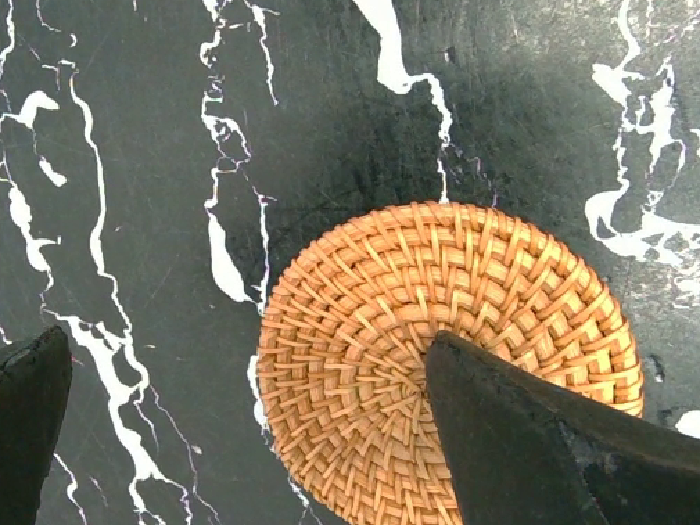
1. In this picture, how far from the camera is point x=491, y=20?
A: 0.082 m B: 0.141 m
B
2. Which has the larger distance to the camera, point x=445, y=261 or point x=223, y=391?
A: point x=223, y=391 B: point x=445, y=261
A
3. I want to know how far point x=302, y=103 is from the camera.
A: 0.155 m B: 0.279 m
A
4. ok so point x=86, y=283 and point x=634, y=237, which one is further away from the camera in this shot
A: point x=86, y=283 B: point x=634, y=237
A
5. How far does the camera sit from point x=53, y=204?
A: 0.387 m B: 0.180 m
B
